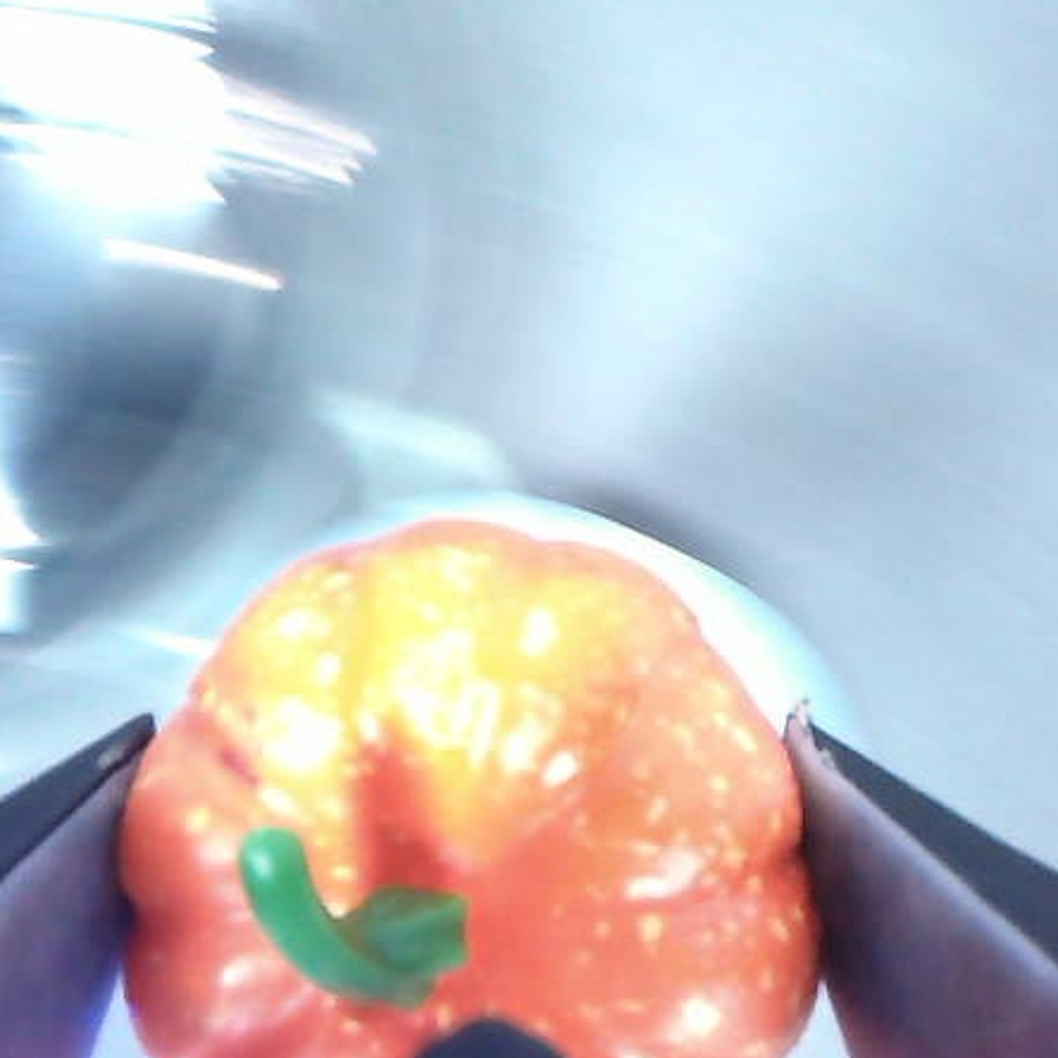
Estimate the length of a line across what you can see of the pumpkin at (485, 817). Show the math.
Actual span ≈ 7.0 cm
Edges: (125, 817), (799, 817)
Span in pixels = 799 - 125 = 674 px
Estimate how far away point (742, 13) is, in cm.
38.7
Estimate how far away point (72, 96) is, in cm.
32.1
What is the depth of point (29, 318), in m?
0.332
